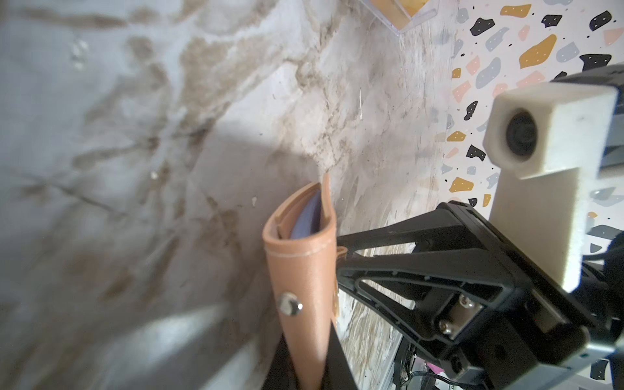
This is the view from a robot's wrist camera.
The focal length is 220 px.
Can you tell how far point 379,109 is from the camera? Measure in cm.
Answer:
18.2 cm
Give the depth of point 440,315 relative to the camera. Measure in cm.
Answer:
12.3 cm
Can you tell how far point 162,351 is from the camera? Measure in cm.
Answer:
6.7 cm
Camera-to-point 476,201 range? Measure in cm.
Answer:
58.8 cm
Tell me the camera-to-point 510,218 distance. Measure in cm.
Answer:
12.4 cm
